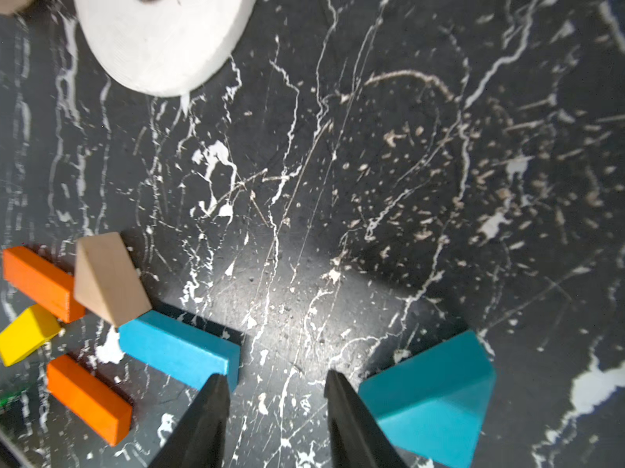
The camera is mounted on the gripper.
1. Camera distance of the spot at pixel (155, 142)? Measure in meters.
0.15 m.
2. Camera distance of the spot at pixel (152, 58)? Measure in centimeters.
13 cm.
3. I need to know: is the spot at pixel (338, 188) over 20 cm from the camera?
No.
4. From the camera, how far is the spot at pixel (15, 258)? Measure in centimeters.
19 cm.
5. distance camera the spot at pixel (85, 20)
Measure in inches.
5 in.
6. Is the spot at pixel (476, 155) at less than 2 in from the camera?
No.
